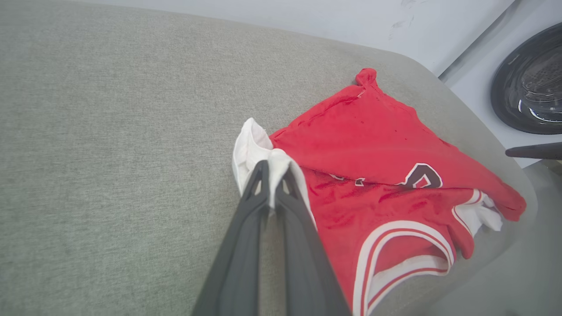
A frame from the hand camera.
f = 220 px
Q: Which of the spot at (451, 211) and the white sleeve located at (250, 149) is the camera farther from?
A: spot at (451, 211)
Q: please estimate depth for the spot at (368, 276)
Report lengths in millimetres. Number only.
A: 189
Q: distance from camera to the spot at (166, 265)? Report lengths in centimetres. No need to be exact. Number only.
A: 15
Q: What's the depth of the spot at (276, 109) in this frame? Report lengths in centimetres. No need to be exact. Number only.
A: 27
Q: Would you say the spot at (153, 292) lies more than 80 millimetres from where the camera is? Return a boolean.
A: True
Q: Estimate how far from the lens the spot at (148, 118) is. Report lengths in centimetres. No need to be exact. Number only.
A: 21
